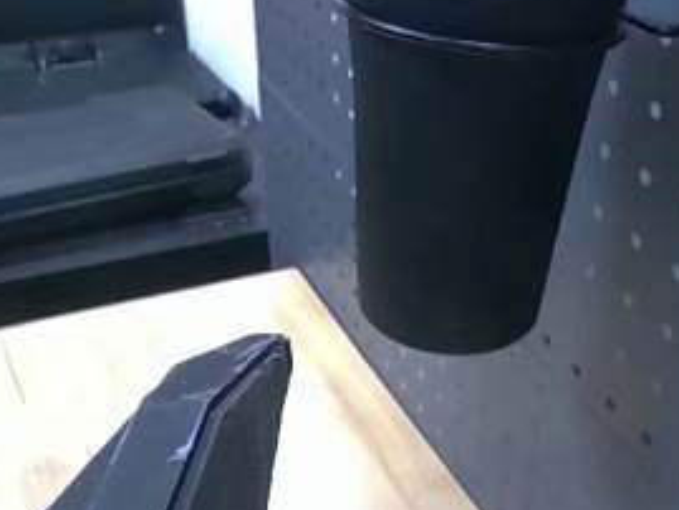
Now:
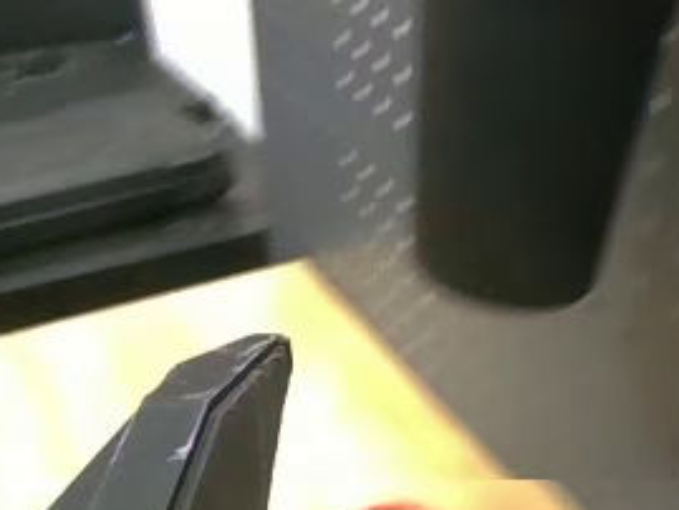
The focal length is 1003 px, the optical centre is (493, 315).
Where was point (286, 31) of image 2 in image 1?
[287, 44]
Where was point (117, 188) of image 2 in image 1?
[133, 181]
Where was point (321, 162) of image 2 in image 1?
[315, 174]
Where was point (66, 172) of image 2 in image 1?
[85, 164]
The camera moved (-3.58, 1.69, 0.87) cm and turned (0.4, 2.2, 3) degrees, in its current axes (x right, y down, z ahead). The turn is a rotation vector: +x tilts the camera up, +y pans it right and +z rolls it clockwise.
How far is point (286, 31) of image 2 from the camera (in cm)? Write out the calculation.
Same point in image 1: (287, 44)
Lens distortion: small
Without the rotation = (287, 44) rotated by (-0.4, -2.2, -3) degrees = (233, 61)
Shift in x = 233 − 286 = -53 px
Pixels from centre = 233 − 493 = -260 px
Depth = (focal length × move right − pixels from centre × move ahead) / shift = (1003 × (-3.58) − (-260) × 0.87) / (-53) = (-3590.74 − (-226.2)) / (-53) = -3364.54 / (-53) = 63.5 cm
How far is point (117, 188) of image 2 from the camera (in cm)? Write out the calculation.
Same point in image 1: (133, 181)
Lens distortion: small
Without the rotation = (133, 181) rotated by (-0.4, -2.2, -3) degrees = (83, 206)
Shift in x = 83 − 117 = -34 px
Pixels from centre = 83 − 493 = -410 px
Depth = (focal length × move right − pixels from centre × move ahead) / shift = (1003 × (-3.58) − (-410) × 0.87) / (-34) = (-3590.74 − (-356.7)) / (-34) = -3234.04 / (-34) = 95.1 cm
